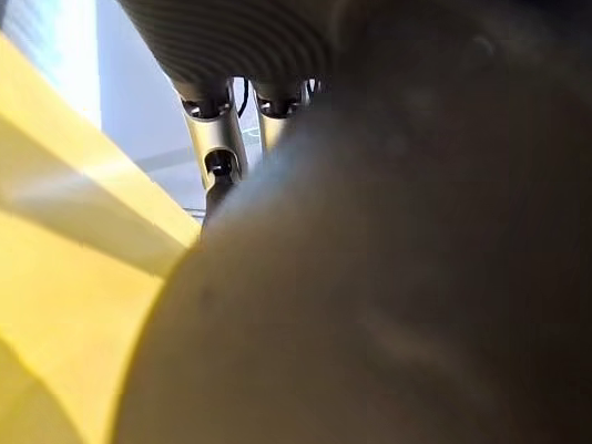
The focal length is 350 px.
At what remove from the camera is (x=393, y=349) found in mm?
62

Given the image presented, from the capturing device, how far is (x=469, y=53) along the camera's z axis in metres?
0.064

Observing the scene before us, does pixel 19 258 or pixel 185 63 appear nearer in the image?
pixel 185 63

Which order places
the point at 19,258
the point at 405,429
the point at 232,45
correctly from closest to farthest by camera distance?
the point at 405,429, the point at 232,45, the point at 19,258

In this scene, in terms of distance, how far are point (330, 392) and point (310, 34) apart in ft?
0.240

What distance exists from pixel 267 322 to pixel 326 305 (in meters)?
0.017

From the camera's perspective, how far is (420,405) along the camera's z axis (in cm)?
5.7

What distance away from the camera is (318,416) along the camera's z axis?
66 mm

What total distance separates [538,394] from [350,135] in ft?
0.196

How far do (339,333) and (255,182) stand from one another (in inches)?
1.99

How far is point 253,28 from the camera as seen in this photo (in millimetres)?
75

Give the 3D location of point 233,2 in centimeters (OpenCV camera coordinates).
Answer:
(-1.2, -4.2, 7.1)

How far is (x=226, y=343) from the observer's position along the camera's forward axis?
88 millimetres

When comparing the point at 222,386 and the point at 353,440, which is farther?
the point at 222,386

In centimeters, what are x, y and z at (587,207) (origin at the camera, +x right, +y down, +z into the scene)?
(4.3, -0.2, 5.1)

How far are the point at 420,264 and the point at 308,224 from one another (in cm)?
2.8

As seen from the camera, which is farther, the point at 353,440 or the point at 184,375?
the point at 184,375

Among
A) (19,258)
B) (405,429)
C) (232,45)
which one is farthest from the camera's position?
(19,258)

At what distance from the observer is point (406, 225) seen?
0.067 metres

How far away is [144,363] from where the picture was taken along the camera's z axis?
11.2cm

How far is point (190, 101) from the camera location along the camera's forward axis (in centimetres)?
11.6

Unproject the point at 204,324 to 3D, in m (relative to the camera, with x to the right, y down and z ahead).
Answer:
(-0.026, 0.029, 0.096)

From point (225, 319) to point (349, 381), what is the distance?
0.131 feet
